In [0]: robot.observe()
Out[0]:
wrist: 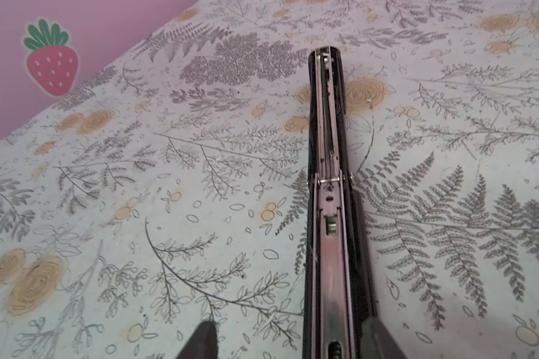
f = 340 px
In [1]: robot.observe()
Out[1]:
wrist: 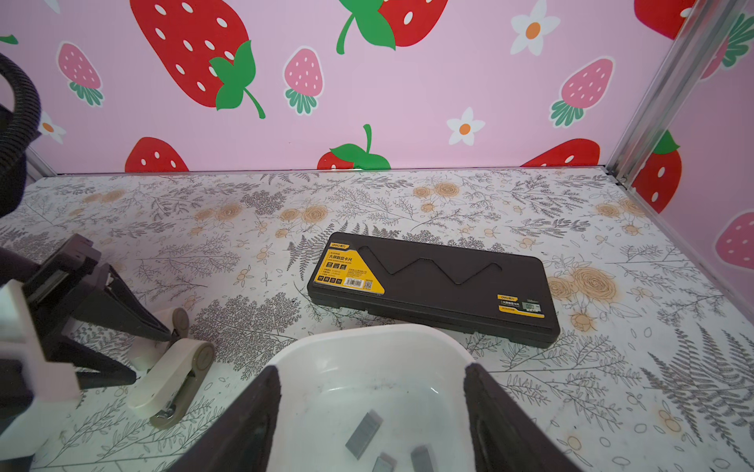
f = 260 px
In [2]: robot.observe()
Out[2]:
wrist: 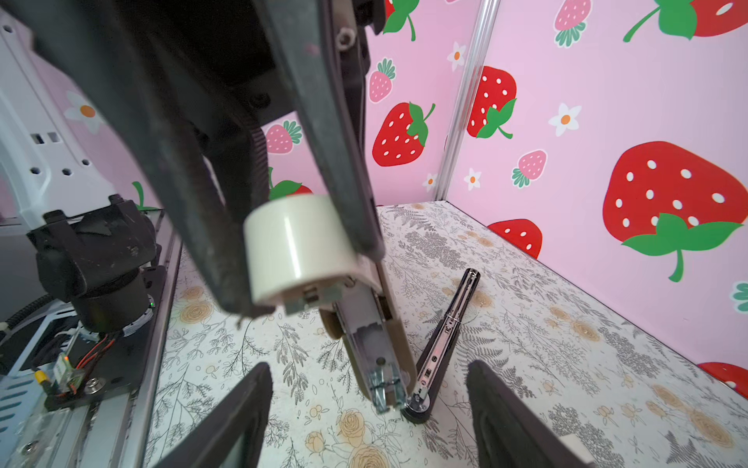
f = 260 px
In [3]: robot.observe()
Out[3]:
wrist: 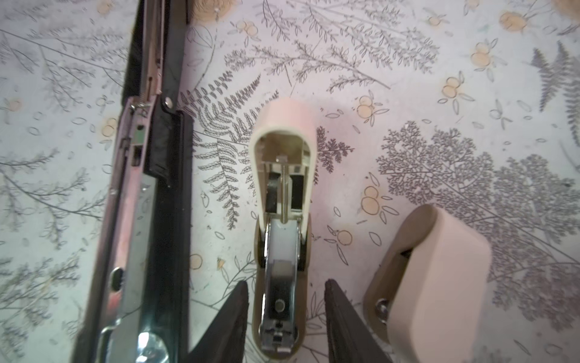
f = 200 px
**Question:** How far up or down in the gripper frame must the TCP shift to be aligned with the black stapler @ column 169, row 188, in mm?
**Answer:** up: 30 millimetres

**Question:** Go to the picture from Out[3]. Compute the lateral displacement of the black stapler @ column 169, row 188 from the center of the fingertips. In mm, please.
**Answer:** left: 64 millimetres

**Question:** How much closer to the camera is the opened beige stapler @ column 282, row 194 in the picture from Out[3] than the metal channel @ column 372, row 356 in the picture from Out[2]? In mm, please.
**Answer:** 23 millimetres

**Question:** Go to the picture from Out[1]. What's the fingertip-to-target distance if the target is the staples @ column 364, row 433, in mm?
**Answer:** about 151 millimetres

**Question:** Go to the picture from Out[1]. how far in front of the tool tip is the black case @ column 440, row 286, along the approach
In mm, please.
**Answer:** about 158 millimetres

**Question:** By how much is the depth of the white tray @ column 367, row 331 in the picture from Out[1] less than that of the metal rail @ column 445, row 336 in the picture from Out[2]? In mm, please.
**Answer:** 151 millimetres

